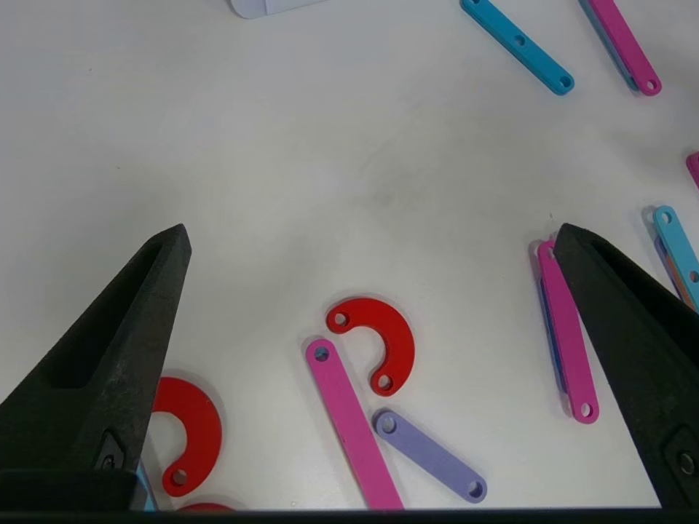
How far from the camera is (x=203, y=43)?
33.9cm

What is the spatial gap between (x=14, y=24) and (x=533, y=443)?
1.517 ft

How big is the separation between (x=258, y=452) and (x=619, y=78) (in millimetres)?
418

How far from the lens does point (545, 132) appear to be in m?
0.381

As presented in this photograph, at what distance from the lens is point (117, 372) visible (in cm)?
7.9

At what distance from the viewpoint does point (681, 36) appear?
1.419ft

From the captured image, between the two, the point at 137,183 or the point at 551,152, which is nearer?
the point at 137,183

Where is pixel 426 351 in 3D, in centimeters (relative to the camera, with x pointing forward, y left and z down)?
(32.4, -5.2, 6.1)

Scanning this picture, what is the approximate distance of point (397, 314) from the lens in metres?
0.321

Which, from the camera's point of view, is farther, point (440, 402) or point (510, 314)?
point (510, 314)

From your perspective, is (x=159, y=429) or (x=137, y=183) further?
(x=137, y=183)

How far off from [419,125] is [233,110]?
0.139 metres

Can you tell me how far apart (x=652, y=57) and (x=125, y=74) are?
0.440 meters

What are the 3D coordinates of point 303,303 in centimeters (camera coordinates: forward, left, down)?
(31.4, 3.1, 2.7)

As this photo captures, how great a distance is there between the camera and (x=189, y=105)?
0.327 meters

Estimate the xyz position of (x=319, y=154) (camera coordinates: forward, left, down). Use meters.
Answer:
(0.338, 0.022, -0.078)

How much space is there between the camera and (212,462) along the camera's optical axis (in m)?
0.277

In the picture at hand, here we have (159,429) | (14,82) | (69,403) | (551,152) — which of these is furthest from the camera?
(551,152)

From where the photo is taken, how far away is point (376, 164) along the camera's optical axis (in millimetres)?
345

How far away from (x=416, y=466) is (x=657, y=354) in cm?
25.0

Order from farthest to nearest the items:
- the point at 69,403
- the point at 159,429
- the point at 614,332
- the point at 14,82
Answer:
the point at 14,82 → the point at 159,429 → the point at 614,332 → the point at 69,403

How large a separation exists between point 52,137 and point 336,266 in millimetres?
208

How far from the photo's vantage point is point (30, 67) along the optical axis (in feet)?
1.022
